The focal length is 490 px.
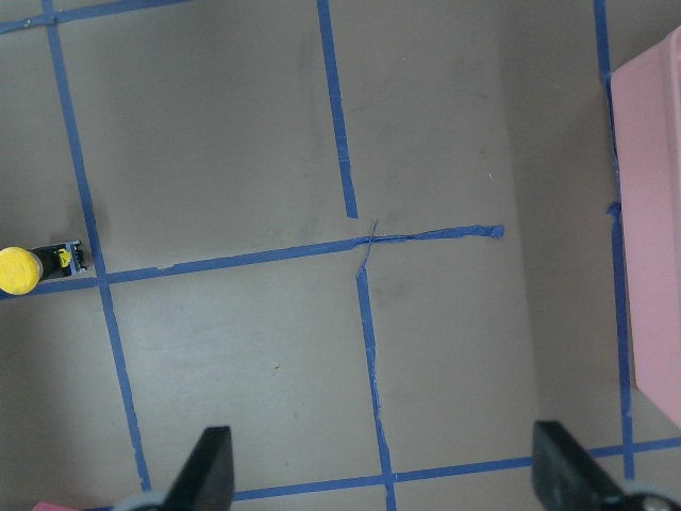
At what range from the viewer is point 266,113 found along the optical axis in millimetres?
441

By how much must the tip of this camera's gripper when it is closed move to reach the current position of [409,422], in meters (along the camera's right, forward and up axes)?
(0.053, 0.320, -0.102)

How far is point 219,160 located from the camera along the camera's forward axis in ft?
1.47

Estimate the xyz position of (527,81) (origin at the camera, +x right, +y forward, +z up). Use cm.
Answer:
(16.2, 43.2, 15.4)

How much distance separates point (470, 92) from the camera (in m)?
0.43

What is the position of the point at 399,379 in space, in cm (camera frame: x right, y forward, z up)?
(5.5, 47.4, -11.7)

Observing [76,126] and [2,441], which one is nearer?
[76,126]

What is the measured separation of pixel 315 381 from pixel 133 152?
0.892 ft

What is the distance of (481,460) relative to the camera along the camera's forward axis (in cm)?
48.4

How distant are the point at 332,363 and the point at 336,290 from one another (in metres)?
0.07

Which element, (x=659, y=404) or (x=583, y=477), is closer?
(x=583, y=477)

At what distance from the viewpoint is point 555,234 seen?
451 millimetres

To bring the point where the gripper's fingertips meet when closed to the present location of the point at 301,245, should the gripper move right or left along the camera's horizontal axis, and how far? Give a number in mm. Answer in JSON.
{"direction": "left", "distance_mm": 49}

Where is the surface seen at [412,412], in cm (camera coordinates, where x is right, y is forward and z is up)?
(6.8, 47.9, -15.0)

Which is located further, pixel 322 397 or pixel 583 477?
pixel 322 397

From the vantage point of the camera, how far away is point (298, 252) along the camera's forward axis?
1.506ft

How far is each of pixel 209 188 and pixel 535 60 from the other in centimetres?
31.1

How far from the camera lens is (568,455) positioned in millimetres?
124

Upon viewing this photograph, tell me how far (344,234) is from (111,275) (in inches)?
8.79

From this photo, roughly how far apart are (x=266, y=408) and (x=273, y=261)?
145 millimetres

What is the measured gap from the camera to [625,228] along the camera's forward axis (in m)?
0.44

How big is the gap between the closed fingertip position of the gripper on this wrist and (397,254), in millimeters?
305

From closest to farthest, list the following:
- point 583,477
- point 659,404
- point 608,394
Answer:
point 583,477, point 659,404, point 608,394

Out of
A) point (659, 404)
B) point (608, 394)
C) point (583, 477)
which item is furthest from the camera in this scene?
point (608, 394)

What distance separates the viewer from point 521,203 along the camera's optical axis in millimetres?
447

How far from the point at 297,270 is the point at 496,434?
9.85 inches

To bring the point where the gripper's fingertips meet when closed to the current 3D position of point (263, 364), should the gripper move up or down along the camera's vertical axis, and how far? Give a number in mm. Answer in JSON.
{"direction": "down", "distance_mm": 45}
